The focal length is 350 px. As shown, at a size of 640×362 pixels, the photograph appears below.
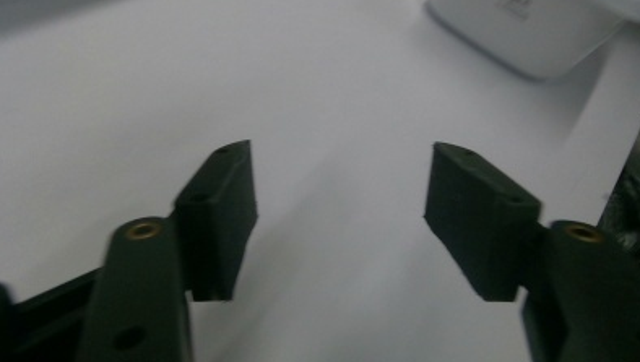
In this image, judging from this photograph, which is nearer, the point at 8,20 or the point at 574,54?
the point at 8,20

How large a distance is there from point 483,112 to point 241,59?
0.452 feet

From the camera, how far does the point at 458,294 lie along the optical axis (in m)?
0.14

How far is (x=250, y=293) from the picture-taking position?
124 millimetres

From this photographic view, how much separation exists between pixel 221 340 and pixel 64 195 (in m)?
0.08

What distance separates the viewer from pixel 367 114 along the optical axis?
180mm

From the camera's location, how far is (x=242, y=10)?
0.20m

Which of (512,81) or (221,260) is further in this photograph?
(512,81)

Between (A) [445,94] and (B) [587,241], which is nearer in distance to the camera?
(B) [587,241]

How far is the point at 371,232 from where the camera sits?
14.7 centimetres

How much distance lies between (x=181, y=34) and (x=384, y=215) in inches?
5.39

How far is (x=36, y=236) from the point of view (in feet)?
0.38

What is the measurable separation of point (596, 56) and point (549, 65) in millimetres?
79

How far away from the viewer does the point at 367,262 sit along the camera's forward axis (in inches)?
5.51

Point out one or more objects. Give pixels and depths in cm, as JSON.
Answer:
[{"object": "box", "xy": [535, 23], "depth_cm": 20.5}]

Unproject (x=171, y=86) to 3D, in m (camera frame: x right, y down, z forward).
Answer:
(-0.069, -0.044, 0.161)

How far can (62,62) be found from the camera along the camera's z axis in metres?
0.15

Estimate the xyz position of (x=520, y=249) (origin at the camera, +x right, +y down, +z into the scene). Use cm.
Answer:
(4.4, 1.5, 7.8)
